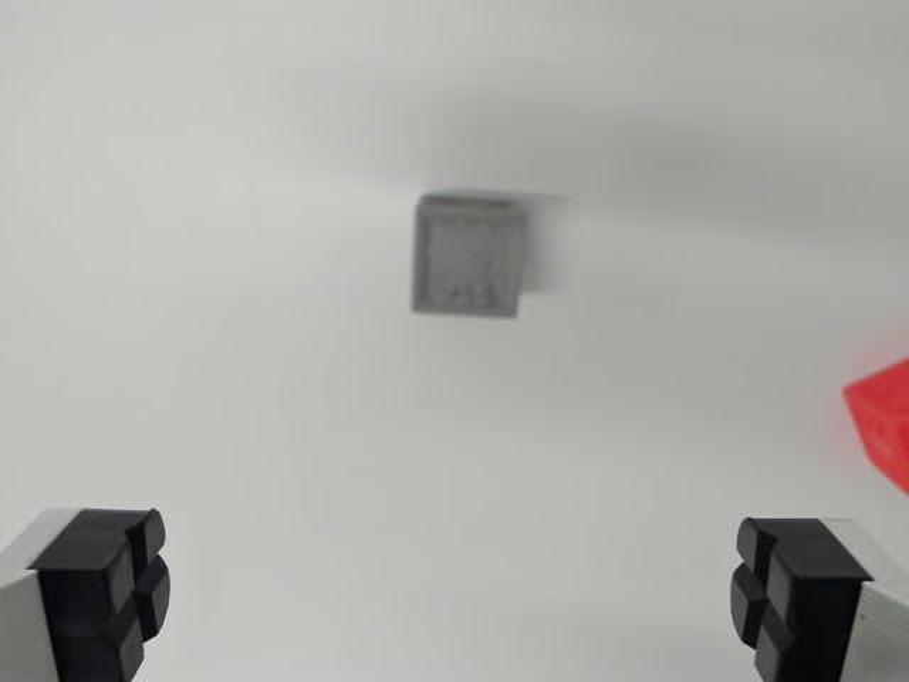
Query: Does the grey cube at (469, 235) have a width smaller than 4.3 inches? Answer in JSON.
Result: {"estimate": true}
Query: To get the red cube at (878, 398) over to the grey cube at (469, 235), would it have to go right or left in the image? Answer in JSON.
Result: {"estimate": "left"}
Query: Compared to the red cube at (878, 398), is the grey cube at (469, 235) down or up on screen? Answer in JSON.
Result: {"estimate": "up"}
